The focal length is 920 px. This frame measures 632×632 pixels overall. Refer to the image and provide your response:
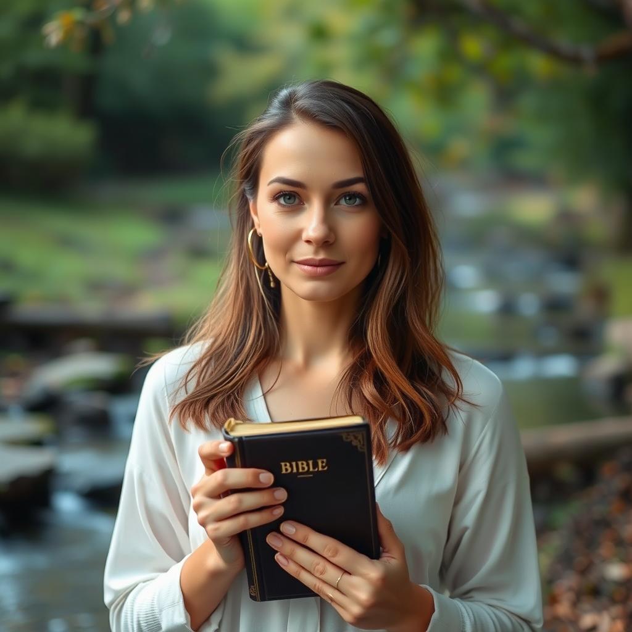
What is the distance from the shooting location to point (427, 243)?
1.59 metres

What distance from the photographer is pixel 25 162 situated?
1038cm

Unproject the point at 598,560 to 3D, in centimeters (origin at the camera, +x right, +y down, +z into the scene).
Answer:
(113, 97, 366)

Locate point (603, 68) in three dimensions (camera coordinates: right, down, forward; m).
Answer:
(3.00, -2.58, 9.61)

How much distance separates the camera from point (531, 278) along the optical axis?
41.6 feet

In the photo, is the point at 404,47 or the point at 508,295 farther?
the point at 508,295

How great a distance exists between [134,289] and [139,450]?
365 inches

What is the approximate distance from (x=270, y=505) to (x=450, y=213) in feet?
42.7

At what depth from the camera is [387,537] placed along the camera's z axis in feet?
4.37

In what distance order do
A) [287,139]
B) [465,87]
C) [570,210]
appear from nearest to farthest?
[287,139] < [465,87] < [570,210]

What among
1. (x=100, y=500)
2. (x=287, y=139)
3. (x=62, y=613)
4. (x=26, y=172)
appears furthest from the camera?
(x=26, y=172)

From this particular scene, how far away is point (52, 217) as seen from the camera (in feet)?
35.0

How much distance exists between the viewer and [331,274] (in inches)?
58.4

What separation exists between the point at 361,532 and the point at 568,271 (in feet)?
39.3

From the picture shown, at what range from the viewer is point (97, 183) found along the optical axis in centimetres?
1127

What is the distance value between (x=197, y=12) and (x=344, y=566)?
10.7 metres

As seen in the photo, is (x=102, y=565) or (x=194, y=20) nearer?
(x=102, y=565)

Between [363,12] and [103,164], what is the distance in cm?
577

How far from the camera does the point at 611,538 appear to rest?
3.91 m

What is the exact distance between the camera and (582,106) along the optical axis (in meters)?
10.6

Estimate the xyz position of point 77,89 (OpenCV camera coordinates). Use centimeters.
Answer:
(-284, -270, 1097)

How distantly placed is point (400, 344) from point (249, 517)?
0.45 m

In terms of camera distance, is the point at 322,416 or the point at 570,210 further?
the point at 570,210
